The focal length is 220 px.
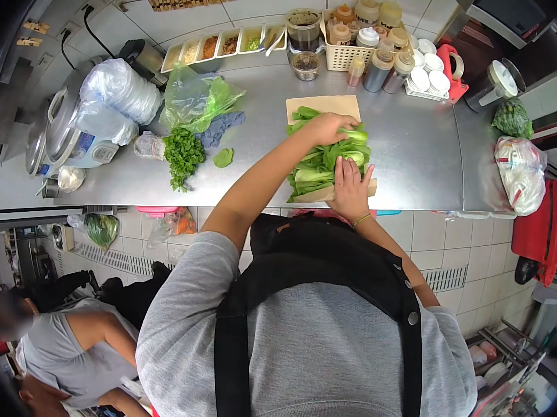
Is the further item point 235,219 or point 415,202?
point 415,202

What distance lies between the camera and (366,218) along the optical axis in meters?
0.456

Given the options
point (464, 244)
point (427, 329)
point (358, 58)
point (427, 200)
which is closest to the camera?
point (427, 329)

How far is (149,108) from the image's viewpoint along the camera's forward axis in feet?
1.839

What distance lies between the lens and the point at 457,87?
0.403 meters

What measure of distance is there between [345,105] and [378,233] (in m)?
0.369

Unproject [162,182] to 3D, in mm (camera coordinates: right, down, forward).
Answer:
(-387, -85, 638)

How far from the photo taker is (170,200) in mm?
644

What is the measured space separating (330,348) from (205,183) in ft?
1.866

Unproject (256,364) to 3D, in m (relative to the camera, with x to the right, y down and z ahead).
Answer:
(-0.019, 0.124, 0.136)

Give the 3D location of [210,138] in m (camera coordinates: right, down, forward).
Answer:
(-0.205, -0.208, 0.593)

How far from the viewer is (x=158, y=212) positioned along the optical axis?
0.919 metres

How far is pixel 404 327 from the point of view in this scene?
171 millimetres

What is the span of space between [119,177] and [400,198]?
993 mm

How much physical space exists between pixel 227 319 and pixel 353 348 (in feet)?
0.384

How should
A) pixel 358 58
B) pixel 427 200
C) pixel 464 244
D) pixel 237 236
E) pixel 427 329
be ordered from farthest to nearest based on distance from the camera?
pixel 464 244 → pixel 427 200 → pixel 358 58 → pixel 237 236 → pixel 427 329

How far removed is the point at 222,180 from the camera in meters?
0.604

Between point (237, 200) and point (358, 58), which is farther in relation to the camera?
point (358, 58)

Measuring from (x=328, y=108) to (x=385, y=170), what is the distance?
0.238m

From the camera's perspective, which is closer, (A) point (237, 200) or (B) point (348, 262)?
(B) point (348, 262)

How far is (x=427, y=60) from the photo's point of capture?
0.426m

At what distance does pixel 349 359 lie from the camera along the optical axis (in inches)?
5.58

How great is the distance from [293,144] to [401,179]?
0.346 metres
